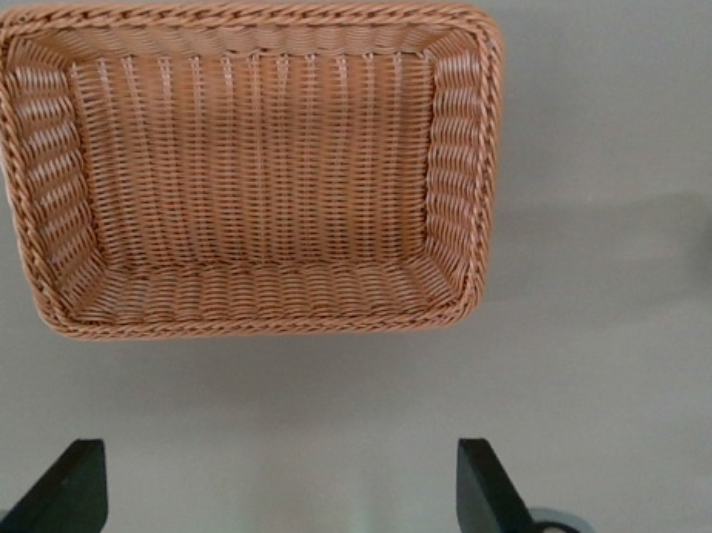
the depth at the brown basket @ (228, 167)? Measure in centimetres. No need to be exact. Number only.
48
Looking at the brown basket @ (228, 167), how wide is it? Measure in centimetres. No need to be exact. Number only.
24
